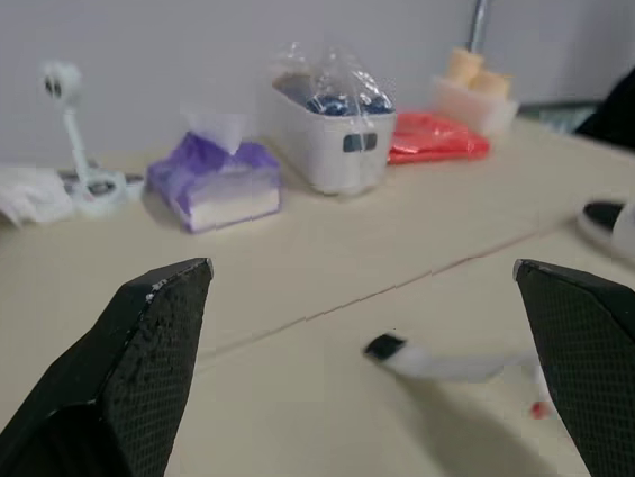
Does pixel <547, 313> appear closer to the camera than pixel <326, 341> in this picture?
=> yes
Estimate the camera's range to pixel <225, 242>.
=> roughly 36.9 centimeters
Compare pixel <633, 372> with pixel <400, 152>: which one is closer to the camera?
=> pixel <633, 372>
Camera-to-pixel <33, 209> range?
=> roughly 39.5 centimeters
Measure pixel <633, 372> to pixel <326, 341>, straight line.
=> roughly 21.6 centimeters
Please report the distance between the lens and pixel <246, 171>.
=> roughly 40.2 centimeters
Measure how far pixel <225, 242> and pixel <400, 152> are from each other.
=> roughly 27.9 centimeters
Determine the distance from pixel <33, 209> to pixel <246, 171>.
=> roughly 19.2 centimeters
